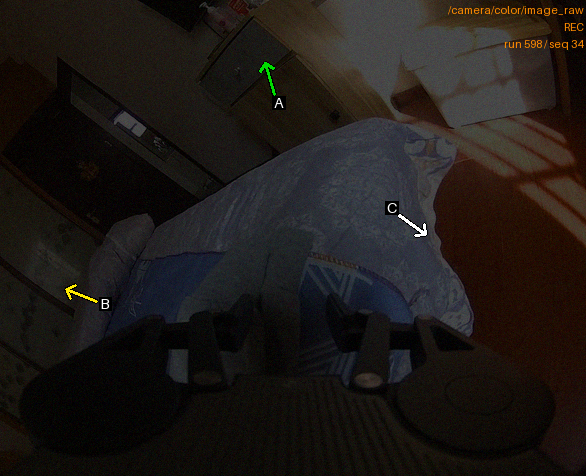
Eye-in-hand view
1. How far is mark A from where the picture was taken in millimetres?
716
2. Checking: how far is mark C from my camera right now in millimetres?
239
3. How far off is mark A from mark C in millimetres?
735
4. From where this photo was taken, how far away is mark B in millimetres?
1599
